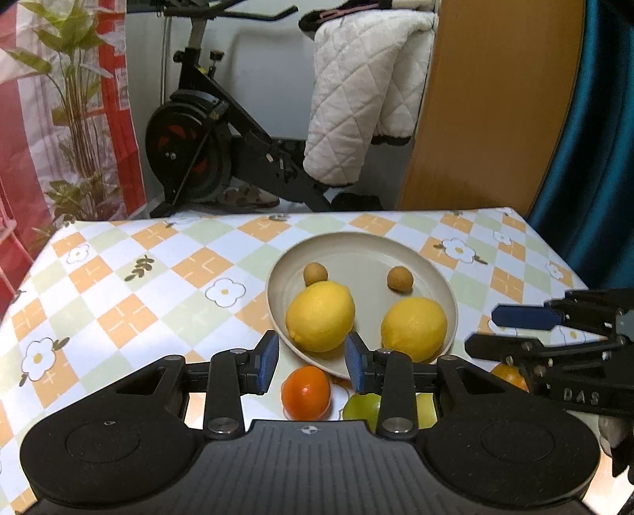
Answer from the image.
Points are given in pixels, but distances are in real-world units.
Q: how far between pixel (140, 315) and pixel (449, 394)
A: 0.296 metres
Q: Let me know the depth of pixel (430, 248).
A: 0.395 metres
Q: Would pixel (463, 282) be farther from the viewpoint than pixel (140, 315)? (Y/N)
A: Y
